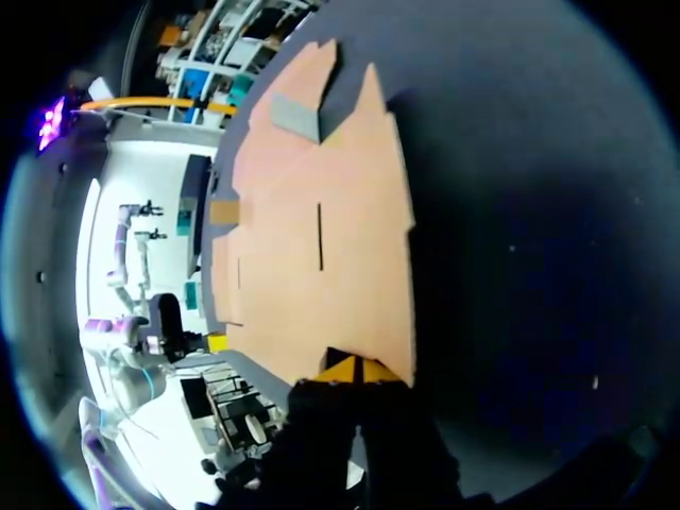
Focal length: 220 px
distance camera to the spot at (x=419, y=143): 3.5in.
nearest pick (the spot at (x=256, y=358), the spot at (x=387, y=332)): The spot at (x=387, y=332).
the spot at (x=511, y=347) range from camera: 2.5in.
